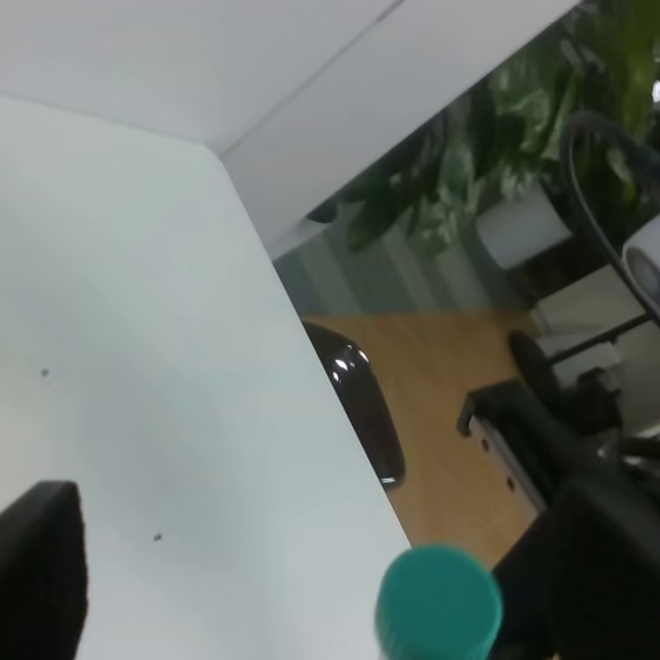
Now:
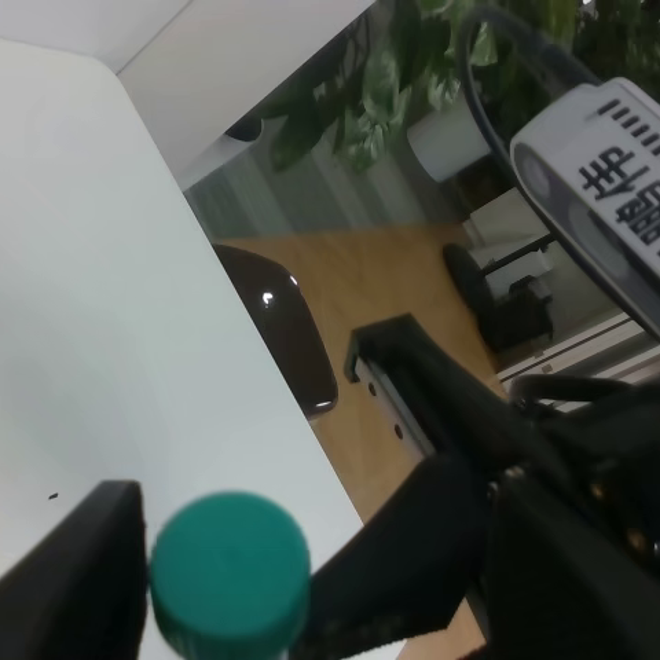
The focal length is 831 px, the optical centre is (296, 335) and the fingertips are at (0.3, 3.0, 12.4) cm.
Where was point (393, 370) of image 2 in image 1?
[505, 428]
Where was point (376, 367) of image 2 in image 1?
[488, 424]
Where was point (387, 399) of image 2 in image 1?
[499, 454]
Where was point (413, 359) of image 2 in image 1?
[523, 418]
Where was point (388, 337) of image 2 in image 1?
[500, 397]
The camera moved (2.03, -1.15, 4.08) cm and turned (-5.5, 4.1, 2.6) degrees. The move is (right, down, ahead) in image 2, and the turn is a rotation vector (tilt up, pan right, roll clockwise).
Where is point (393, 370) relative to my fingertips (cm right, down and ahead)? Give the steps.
Match in image 1: (505, 428)
Lens distortion: small
With the camera's turn undone = (505, 428) rotated by (5.5, -4.1, -2.6) degrees = (444, 339)
Disparity in x = 444 - 393 = 51 px
Pixels from centre = 444 - 296 = 148 px
Depth = (focal length * move right - pixels from centre * move ahead) / disparity = (831 * 2.03 - 148 * 4.08) / 51 = (1686.93 - 603.84) / 51 = 1083.09 / 51 = 21.2 cm
Right of the camera = (x - centre x) * depth / focal length = (393 - 296) * 21.2 / 831 = 2.5 cm
Down from the camera = (y - centre y) * depth / focal length = (370 - 335) * 21.2 / 831 = 0.9 cm
Offset = (right, down, depth) - fingertips = (2.5, 0.9, 21.2) - (0.3, 3.0, 12.4) = (2.2, -2.1, 8.8) cm
Between the fingers? no
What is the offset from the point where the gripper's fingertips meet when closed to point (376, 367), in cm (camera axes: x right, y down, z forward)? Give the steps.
Match in image 1: (488, 424)
Lens distortion: small
With the camera's turn undone = (488, 424) rotated by (5.5, -4.1, -2.6) degrees = (427, 336)
Disparity in x = 427 - 376 = 51 px
Pixels from centre = 427 - 296 = 131 px
Depth = (focal length * move right - pixels from centre * move ahead) / disparity = (831 * 2.03 - 131 * 4.08) / 51 = (1686.93 - 534.48) / 51 = 1152.45 / 51 = 22.6 cm
Right of the camera = (x - centre x) * depth / focal length = (376 - 296) * 22.6 / 831 = 2.2 cm
Down from the camera = (y - centre y) * depth / focal length = (367 - 335) * 22.6 / 831 = 0.9 cm
Offset = (right, down, depth) - fingertips = (2.2, 0.9, 22.6) - (0.3, 3.0, 12.4) = (1.9, -2.1, 10.2) cm
Between the fingers? no
